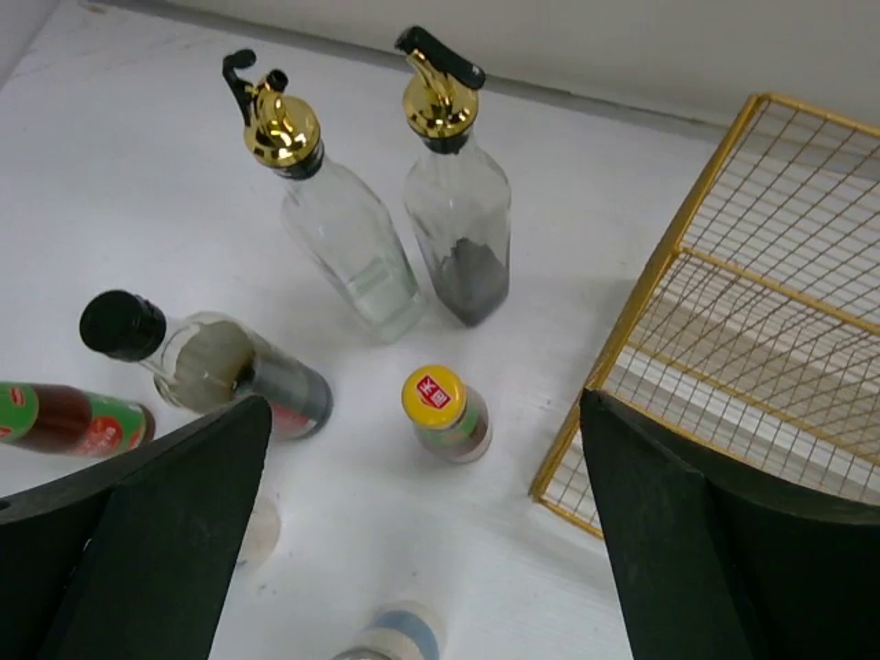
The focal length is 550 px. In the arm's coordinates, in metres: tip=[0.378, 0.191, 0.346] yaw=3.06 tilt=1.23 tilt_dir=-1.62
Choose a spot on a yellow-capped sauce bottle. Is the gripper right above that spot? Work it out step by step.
Yellow-capped sauce bottle: pixel (447, 411)
Going straight down, the gripper lands at: (479, 490)
Offset right in the picture ≈ -0.007 m
Offset up in the picture ≈ 0.026 m
Picture right, in the arm's axes = (cos(yaw), sin(yaw)) = (cos(3.06), sin(3.06)) = (-0.997, 0.082)
Picture up, in the arm's axes = (-sin(yaw), cos(yaw)) = (-0.082, -0.997)
Move = offset right × picture right + offset up × picture up = -0.007 × (-0.997, 0.082) + 0.026 × (-0.082, -0.997) = (0.005, -0.026) m
Goal = tip + move = (0.378, 0.191) + (0.005, -0.026) = (0.383, 0.165) m
Length of the move = √(0.005² + (-0.026)²) = 0.026 m
Lined up (within 0.02 m)? 0.026 ≥ 0.02, so no
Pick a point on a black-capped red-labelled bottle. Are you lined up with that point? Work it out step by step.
Black-capped red-labelled bottle: pixel (206, 360)
Going straight down, the gripper lands at: (479, 490)
Offset right in the picture ≈ -0.140 m
Offset up in the picture ≈ 0.058 m
Picture right, in the arm's axes = (cos(yaw), sin(yaw)) = (cos(3.06), sin(3.06)) = (-0.997, 0.082)
Picture up, in the arm's axes = (-sin(yaw), cos(yaw)) = (-0.082, -0.997)
Move = offset right × picture right + offset up × picture up = -0.140 × (-0.997, 0.082) + 0.058 × (-0.082, -0.997) = (0.135, -0.069) m
Goal = tip + move = (0.378, 0.191) + (0.135, -0.069) = (0.513, 0.122) m
Length of the move = √(0.135² + (-0.069)²) = 0.152 m
Lined up (within 0.02 m)? 0.152 ≥ 0.02, so no
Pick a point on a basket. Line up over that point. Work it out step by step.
Basket: pixel (744, 340)
Going straight down, the gripper lands at: (479, 490)
Offset right in the picture ≈ 0.227 m
Offset up in the picture ≈ 0.115 m
Picture right, in the arm's axes = (cos(yaw), sin(yaw)) = (cos(3.06), sin(3.06)) = (-0.997, 0.082)
Picture up, in the arm's axes = (-sin(yaw), cos(yaw)) = (-0.082, -0.997)
Move = offset right × picture right + offset up × picture up = 0.227 × (-0.997, 0.082) + 0.115 × (-0.082, -0.997) = (-0.236, -0.096) m
Goal = tip + move = (0.378, 0.191) + (-0.236, -0.096) = (0.142, 0.095) m
Length of the move = √((-0.236)² + (-0.096)²) = 0.255 m
Already lined up (within 0.02 m)? 0.255 ≥ 0.02, so no
